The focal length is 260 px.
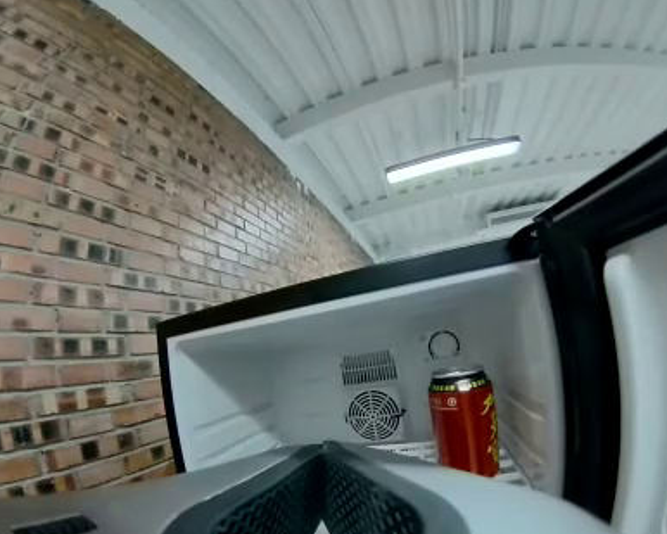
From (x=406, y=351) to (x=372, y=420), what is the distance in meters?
0.118

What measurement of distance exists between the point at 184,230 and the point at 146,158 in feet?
0.897

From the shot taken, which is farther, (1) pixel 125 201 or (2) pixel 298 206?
(2) pixel 298 206

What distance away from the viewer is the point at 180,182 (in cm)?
86.3

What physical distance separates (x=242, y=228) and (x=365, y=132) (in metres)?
1.455

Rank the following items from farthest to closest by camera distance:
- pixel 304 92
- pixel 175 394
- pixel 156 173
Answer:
pixel 304 92, pixel 156 173, pixel 175 394

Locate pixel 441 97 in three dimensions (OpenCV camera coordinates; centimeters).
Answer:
(77.6, -127.4, 175.2)

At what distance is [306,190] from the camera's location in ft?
6.421

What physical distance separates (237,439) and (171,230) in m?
0.722

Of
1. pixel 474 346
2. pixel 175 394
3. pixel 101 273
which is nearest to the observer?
pixel 175 394

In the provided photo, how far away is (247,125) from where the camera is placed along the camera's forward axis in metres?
1.384

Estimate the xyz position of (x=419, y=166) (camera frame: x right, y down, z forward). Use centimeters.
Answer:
(65.2, -79.0, 197.2)

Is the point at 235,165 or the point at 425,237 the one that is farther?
the point at 425,237

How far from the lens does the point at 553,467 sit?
0.403ft

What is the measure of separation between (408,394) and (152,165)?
978 mm

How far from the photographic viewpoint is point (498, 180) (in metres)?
2.628

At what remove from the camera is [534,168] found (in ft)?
8.164

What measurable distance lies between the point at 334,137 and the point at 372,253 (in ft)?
6.339

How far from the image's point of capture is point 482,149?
5.876ft

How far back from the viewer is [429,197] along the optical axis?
2874 mm

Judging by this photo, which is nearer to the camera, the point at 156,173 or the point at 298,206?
the point at 156,173

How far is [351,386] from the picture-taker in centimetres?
37.7

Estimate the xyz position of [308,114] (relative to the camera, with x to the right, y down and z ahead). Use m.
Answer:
(-0.172, -1.077, 1.774)
